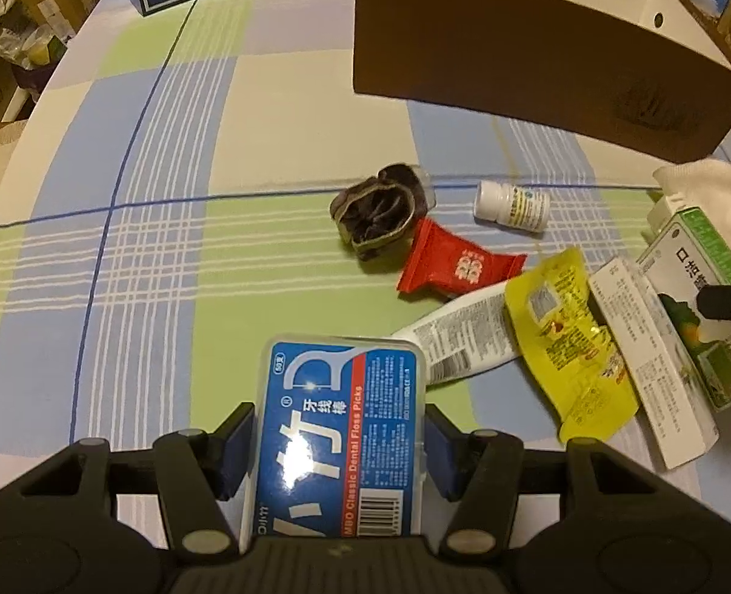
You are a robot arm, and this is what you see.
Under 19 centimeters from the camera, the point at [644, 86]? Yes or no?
no
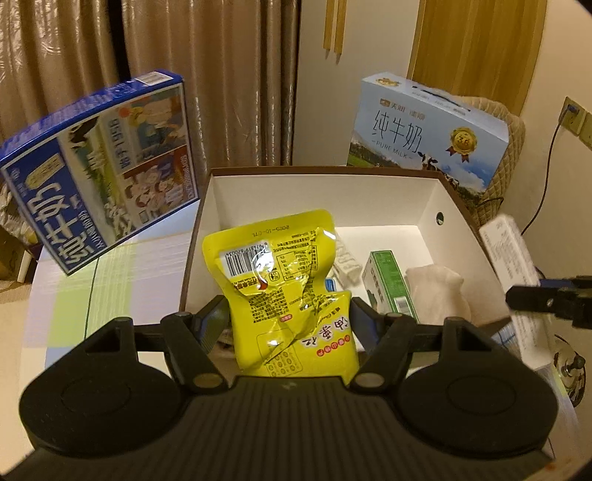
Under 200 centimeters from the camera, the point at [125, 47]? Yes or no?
yes
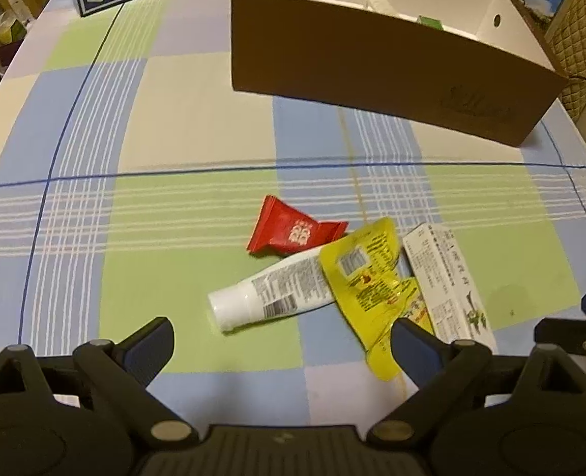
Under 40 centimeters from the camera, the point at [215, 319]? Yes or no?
yes
